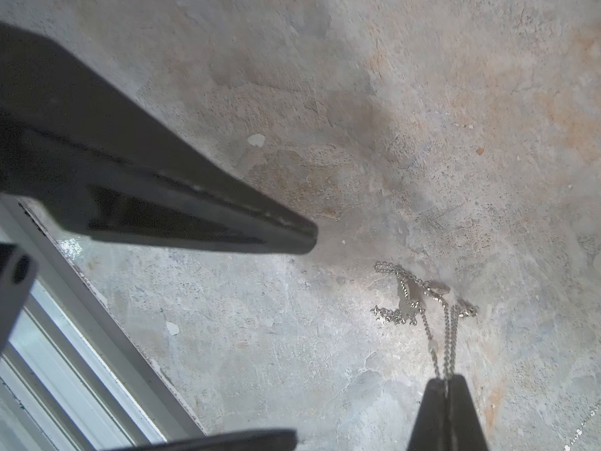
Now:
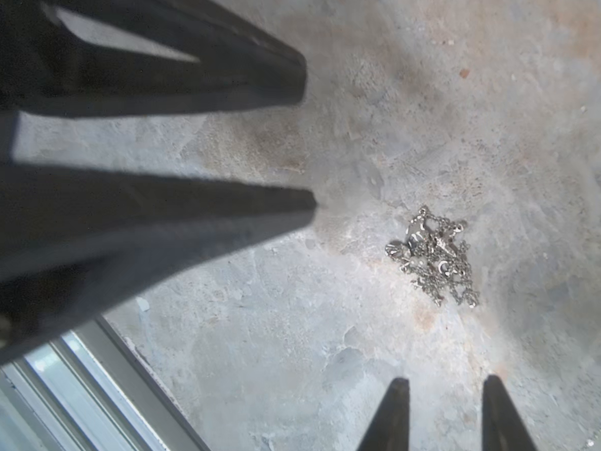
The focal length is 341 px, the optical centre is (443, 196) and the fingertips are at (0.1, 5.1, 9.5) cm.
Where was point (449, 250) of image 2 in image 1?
[460, 291]
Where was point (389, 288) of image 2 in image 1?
[408, 320]
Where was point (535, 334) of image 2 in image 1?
[527, 360]
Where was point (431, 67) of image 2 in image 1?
[454, 143]
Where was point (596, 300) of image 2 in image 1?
[575, 333]
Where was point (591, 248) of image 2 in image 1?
[572, 293]
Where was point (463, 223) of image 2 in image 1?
[472, 269]
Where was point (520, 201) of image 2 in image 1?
[519, 254]
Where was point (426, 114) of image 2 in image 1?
[447, 180]
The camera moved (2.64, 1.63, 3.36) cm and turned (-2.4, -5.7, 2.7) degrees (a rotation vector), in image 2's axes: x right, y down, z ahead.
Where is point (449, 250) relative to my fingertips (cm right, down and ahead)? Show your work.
Match in image 1: (460, 291)
Lens distortion: small
With the camera's turn undone = (460, 291) rotated by (2.4, 5.7, -2.7) degrees = (498, 275)
Disparity in x = 498 - 449 = 49 px
Pixels from centre = 498 - 443 = 55 px
Depth = (focal length * move right - pixels from centre * move ahead) / disparity = (341 * 2.64 - 55 * 3.36) / 49 = (900.24 - 184.8) / 49 = 715.44 / 49 = 14.6 cm
Right of the camera = (x - centre x) * depth / focal length = (449 - 443) * 14.6 / 341 = 0.3 cm
Down from the camera = (y - centre y) * depth / focal length = (250 - 196) * 14.6 / 341 = 2.3 cm
From the fingertips = (right, down, depth) - fingertips = (0.3, 2.3, 14.6) - (0.1, 5.1, 9.5) = (0.2, -2.8, 5.1) cm
Is that point where the fingertips would close? no
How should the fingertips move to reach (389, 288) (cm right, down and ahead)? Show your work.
Match in image 1: (408, 320)
Lens distortion: small
With the camera's turn undone = (408, 320) rotated by (2.4, 5.7, -2.7) degrees = (448, 304)
Disparity in x = 448 - 389 = 59 px
Pixels from centre = 448 - 443 = 5 px
Depth = (focal length * move right - pixels from centre * move ahead) / disparity = (341 * 2.64 - 5 * 3.36) / 59 = (900.24 - 16.8) / 59 = 883.44 / 59 = 15.0 cm
Right of the camera: about -2.4 cm
Down from the camera: about 3.8 cm
From the fingertips = (right, down, depth) - fingertips = (-2.4, 3.8, 15.0) - (0.1, 5.1, 9.5) = (-2.5, -1.3, 5.5) cm
Is that point where the fingertips would close? no
